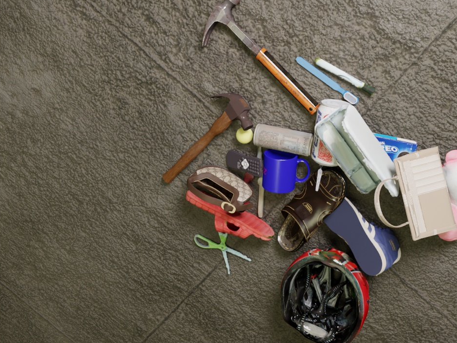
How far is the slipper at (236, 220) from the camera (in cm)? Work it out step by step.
Edge pixels: (186, 199), (274, 231)
Actual size across the view ~ 23.7 cm
Size in the image = sqrt((274 - 186)**2 + (231 - 199)**2) = 94 px
Focal length ~ 450 px
Distance = focal length * actual size / size in the image = 450 * 23.7 / 94 = 113.5 cm
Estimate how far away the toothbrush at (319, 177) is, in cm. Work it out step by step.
Edge pixels: (320, 166), (316, 191)
Actual size across the view ~ 5.6 cm
Size in the image = sqrt((320 - 316)**2 + (191 - 166)**2) = 25 px
Distance = focal length * actual size / size in the image = 450 * 5.6 / 25 = 100.8 cm
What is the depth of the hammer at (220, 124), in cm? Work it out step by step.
Edge pixels: (162, 175), (249, 117)
Actual size across the view ~ 25.5 cm
Size in the image = sqrt((249 - 162)**2 + (175 - 117)**2) = 105 px
Distance = focal length * actual size / size in the image = 450 * 25.5 / 105 = 109.3 cm
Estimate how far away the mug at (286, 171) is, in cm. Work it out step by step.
Edge pixels: (263, 171), (310, 171)
Actual size across the view ~ 11.1 cm
Size in the image = 310 - 263 = 47 px
Distance = focal length * actual size / size in the image = 450 * 11.1 / 47 = 106.3 cm
